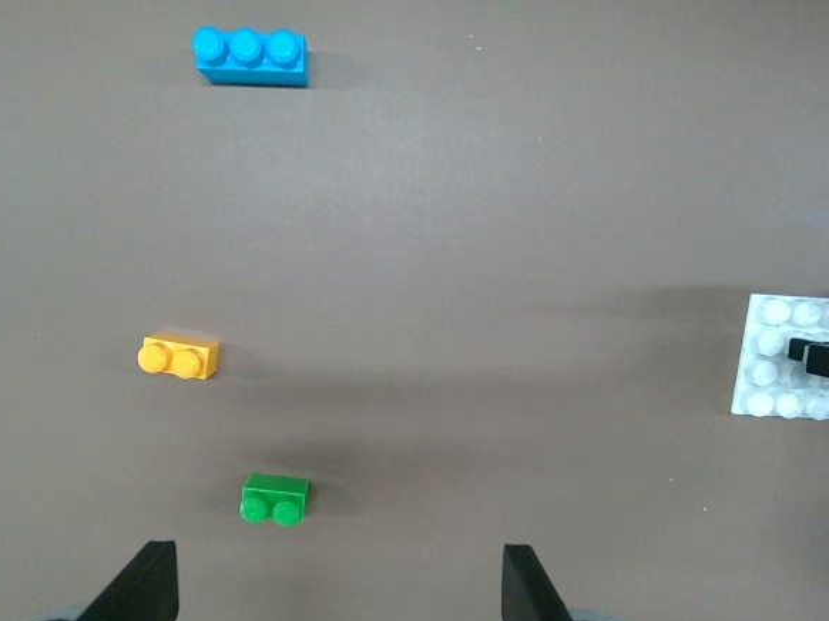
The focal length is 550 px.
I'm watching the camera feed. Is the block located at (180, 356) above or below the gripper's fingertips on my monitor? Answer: Above
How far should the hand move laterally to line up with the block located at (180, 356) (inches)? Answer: Left: 6.8 inches
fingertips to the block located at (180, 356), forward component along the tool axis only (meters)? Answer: About 0.351 meters
